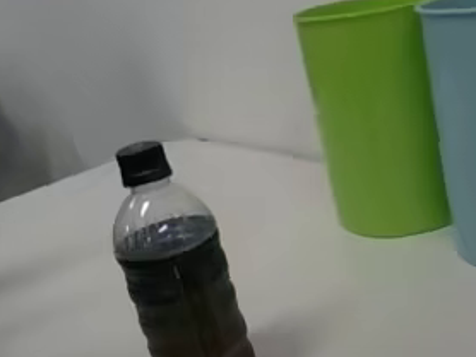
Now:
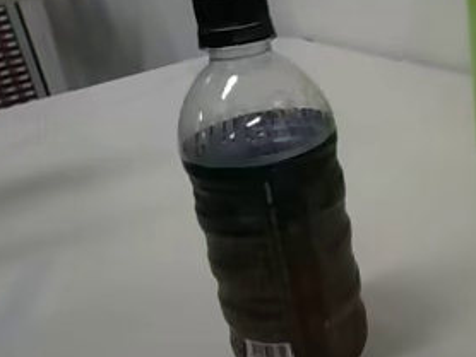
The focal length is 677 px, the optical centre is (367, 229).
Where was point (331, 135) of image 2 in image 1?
[214, 232]
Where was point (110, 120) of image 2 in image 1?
[34, 227]
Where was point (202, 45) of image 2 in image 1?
[125, 184]
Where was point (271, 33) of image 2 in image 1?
[168, 172]
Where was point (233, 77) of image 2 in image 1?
[146, 202]
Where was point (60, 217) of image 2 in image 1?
[7, 312]
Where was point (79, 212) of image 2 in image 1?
[22, 306]
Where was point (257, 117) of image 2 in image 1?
[164, 224]
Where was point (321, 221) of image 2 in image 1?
[213, 288]
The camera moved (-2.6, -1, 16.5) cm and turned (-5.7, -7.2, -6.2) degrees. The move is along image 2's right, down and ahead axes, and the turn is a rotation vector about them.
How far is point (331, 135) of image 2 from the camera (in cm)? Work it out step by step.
Match in image 1: (214, 232)
Lens distortion: small
Without the rotation = (214, 232) rotated by (5.7, 7.2, 6.2) degrees = (305, 153)
Disparity in x = 305 - 331 = -26 px
Pixels from centre = 305 - 367 = -62 px
Depth = (focal length · move right - pixels from centre · move ahead) / disparity = (677 · (-2.6) - (-62) · 16.5) / (-26) = (-1760.2 - (-1023)) / (-26) = -737.2 / (-26) = 28.4 cm
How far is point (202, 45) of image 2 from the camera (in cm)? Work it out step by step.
Match in image 1: (125, 184)
Lens distortion: small
Without the rotation = (125, 184) rotated by (5.7, 7.2, 6.2) degrees = (224, 98)
Disparity in y = 98 - 45 = 53 px
Pixels from centre = 98 - 229 = -131 px
Depth = (focal length · move down - pixels from centre · move ahead) / disparity = (677 · (-1) - (-131) · 16.5) / 53 = (-677 - (-2161.5)) / 53 = 1484.5 / 53 = 28.0 cm
